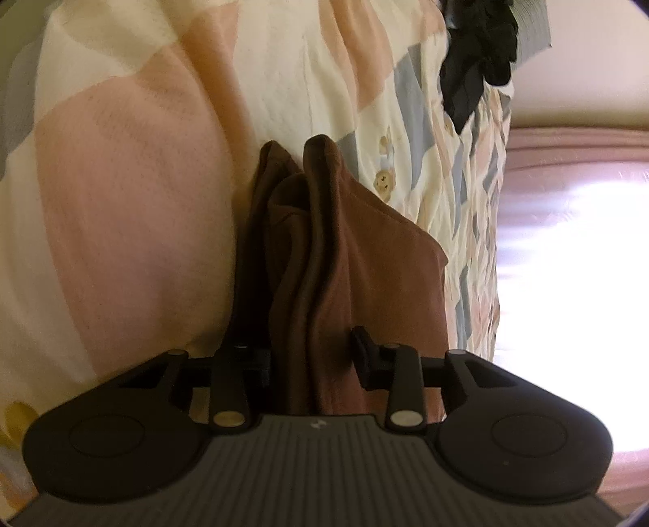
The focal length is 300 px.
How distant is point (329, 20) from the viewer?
19.3 cm

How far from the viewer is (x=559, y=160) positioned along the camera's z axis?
4.631 ft

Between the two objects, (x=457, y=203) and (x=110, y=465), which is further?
(x=457, y=203)

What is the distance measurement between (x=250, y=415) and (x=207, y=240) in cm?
7.1

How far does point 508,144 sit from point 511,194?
363 mm

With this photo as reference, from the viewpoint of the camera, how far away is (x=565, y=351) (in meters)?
1.310

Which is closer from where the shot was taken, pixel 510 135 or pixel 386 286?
pixel 386 286

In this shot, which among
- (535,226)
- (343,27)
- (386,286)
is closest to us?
(386,286)

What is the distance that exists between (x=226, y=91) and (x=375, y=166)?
0.160 metres

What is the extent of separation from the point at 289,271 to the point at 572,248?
6.529ft

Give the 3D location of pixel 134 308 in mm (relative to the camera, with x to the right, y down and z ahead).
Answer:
(-59, 15, 82)

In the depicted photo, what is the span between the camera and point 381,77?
0.791 feet

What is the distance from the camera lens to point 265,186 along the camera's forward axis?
132 mm

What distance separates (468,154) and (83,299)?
0.698 m

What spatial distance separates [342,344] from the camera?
0.116m

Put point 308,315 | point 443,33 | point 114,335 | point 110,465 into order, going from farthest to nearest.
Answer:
point 443,33, point 308,315, point 114,335, point 110,465

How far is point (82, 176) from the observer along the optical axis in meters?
0.063

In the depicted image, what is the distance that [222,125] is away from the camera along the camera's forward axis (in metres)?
0.117

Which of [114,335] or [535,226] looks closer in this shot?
[114,335]

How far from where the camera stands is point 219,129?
11.4 cm

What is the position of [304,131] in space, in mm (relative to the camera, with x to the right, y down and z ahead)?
(-9, -76, 166)

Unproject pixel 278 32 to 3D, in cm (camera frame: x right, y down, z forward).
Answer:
(-2.2, -12.6, 13.0)
